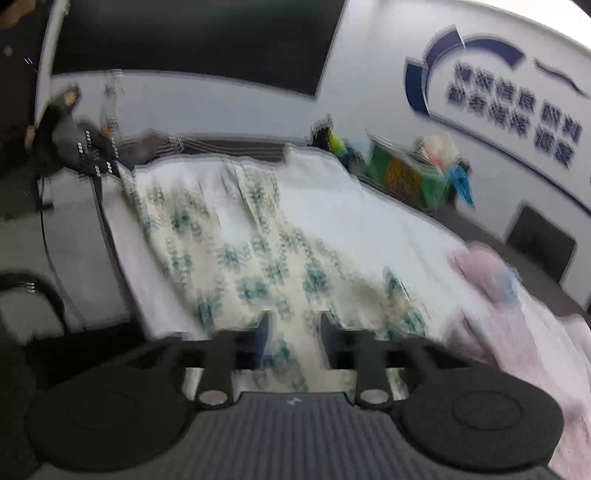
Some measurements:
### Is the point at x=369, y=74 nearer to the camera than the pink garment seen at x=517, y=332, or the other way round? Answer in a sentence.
It's the pink garment seen at x=517, y=332.

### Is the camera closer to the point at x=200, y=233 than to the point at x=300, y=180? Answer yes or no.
Yes.

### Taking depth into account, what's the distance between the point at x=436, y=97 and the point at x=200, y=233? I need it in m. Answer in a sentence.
It's about 2.88m.

